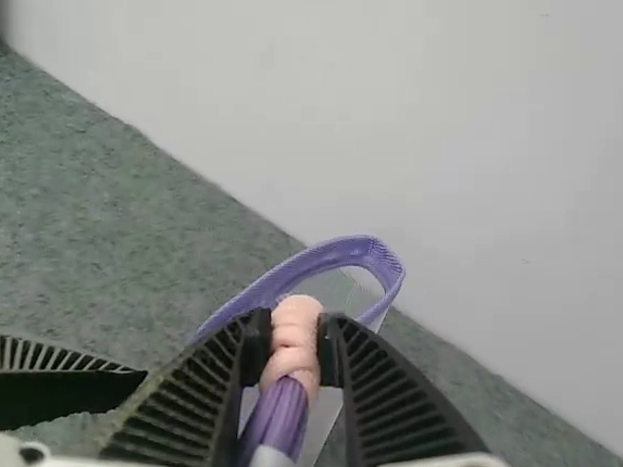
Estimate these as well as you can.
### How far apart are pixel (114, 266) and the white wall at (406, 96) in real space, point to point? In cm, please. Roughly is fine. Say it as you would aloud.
Twenty-eight centimetres

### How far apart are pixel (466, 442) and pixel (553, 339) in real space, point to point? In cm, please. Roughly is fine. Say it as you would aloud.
Forty-four centimetres

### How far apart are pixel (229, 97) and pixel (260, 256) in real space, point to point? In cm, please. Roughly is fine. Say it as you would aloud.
Sixteen centimetres

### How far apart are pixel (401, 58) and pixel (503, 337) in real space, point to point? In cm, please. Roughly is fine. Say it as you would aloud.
Twenty-nine centimetres

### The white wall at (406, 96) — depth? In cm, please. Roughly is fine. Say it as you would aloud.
Forty centimetres

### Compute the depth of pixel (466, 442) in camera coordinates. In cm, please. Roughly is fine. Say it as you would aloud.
Eight centimetres

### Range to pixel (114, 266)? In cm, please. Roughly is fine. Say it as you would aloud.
Forty-two centimetres

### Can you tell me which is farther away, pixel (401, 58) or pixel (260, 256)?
Pixel (260, 256)

